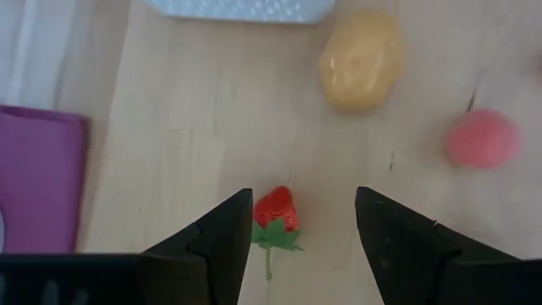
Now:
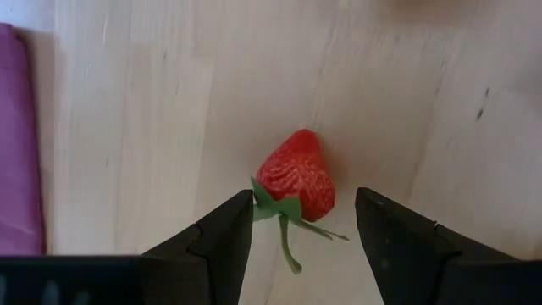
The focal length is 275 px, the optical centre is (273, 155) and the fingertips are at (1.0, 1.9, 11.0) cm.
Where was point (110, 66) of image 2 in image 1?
[150, 142]
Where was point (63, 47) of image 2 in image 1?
[113, 127]
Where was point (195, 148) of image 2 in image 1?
[209, 199]
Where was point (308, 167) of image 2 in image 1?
[285, 209]
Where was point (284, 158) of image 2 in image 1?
[269, 204]
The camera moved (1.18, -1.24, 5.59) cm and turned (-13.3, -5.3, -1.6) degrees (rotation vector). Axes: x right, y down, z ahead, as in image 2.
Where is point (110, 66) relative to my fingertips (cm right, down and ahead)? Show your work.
Same point in image 1: (150, 142)
Lens distortion: small
Without the rotation = (150, 142) rotated by (13.3, 5.3, 1.6) degrees = (177, 75)
Parallax in x = 177 - 110 = 67 px
Pixels from centre = 177 - 273 = -96 px
Depth = (focal length * move right - pixels from centre * move ahead) / parallax = (275 * 1.18 - (-96) * 5.59) / 67 = (324.5 - (-536.64)) / 67 = 861.14 / 67 = 12.9 cm
Right of the camera = (x - centre x) * depth / focal length = (110 - 273) * 12.9 / 275 = -7.6 cm
Down from the camera = (y - centre y) * depth / focal length = (66 - 155) * 12.9 / 275 = -4.2 cm
Offset = (right, down, depth) - fingertips = (-7.6, -4.2, 12.9) - (1.0, 1.9, 11.0) = (-8.6, -6.1, 1.9) cm
Between the fingers? no
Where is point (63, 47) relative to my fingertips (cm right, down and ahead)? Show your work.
Same point in image 1: (113, 127)
Lens distortion: small
Without the rotation = (113, 127) rotated by (13.3, 5.3, 1.6) degrees = (140, 59)
Parallax in x = 140 - 63 = 77 px
Pixels from centre = 140 - 273 = -133 px
Depth = (focal length * move right - pixels from centre * move ahead) / parallax = (275 * 1.18 - (-133) * 5.59) / 77 = (324.5 - (-743.47)) / 77 = 1067.97 / 77 = 13.9 cm
Right of the camera: about -10.8 cm
Down from the camera: about -5.5 cm
Offset = (right, down, depth) - fingertips = (-10.8, -5.5, 13.9) - (1.0, 1.9, 11.0) = (-11.8, -7.4, 2.9) cm
Between the fingers? no
